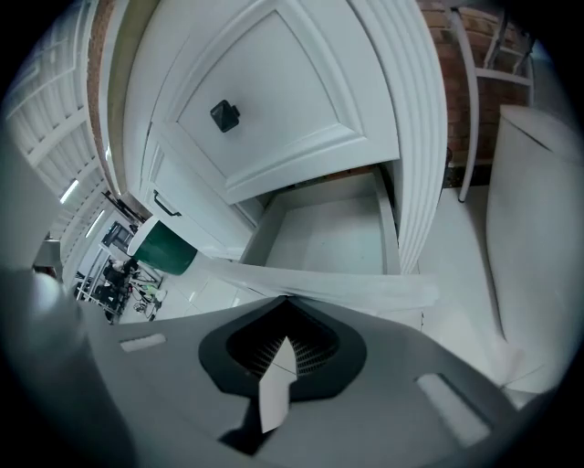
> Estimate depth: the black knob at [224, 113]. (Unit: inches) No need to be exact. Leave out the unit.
5
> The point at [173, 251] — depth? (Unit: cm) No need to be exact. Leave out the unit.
109
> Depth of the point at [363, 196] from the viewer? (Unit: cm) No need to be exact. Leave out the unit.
24
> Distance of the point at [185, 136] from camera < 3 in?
No.
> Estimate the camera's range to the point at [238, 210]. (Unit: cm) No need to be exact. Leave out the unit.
29
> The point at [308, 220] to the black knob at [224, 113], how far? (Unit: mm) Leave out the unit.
228
